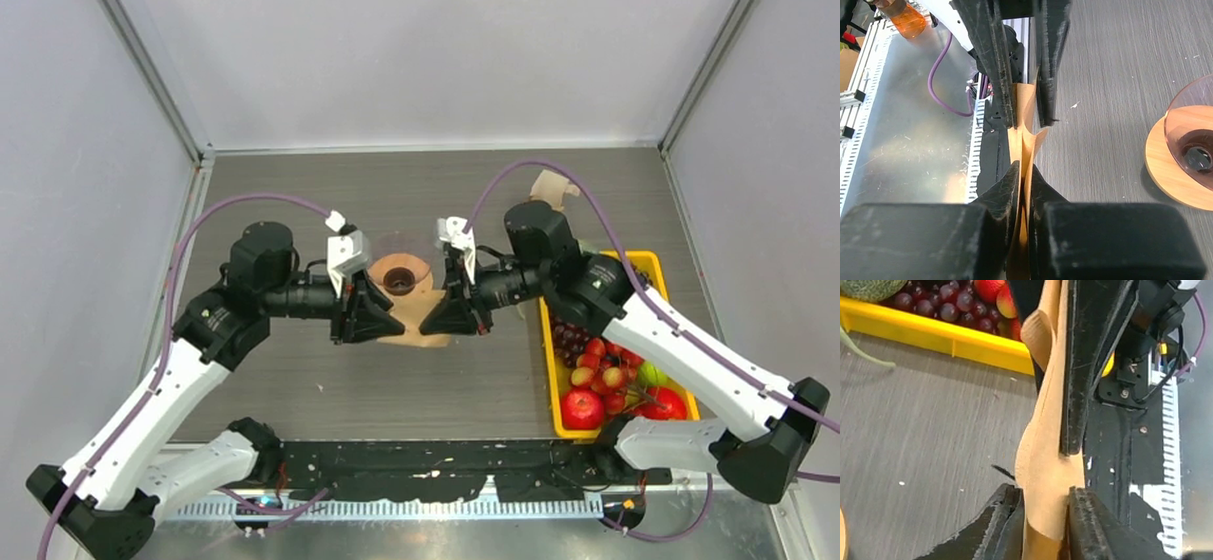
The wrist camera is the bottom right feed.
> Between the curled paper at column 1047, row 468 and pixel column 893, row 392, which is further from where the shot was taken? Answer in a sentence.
Between pixel column 893, row 392 and the curled paper at column 1047, row 468, the greater distance from the camera belongs to pixel column 893, row 392.
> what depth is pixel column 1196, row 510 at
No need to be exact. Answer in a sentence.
The z-distance from the camera to pixel column 1196, row 510 is 485 millimeters.
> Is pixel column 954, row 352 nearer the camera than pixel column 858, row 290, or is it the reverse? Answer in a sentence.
From the camera's viewpoint, the closer of pixel column 954, row 352 and pixel column 858, row 290 is pixel column 858, row 290.
